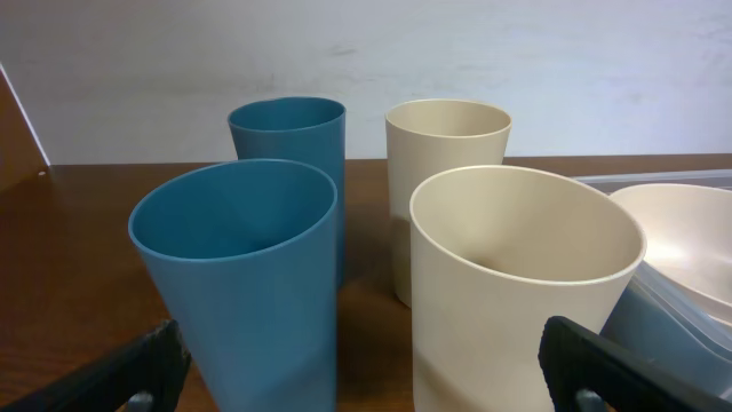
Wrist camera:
The side-to-side move that centers the gripper on the blue cup at pixel (232, 228) is 7.5cm left.
The approach depth from the fingertips to the blue cup at pixel (232, 228) is about 11.1cm.
